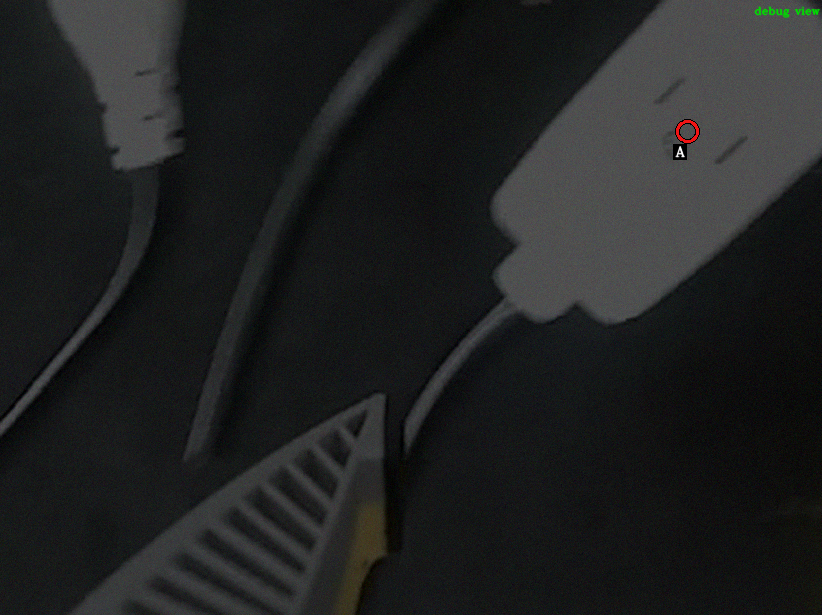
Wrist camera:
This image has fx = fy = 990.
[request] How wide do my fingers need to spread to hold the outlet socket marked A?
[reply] I'd put it at 3.1 cm.
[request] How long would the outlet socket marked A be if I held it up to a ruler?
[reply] 6.4 cm.
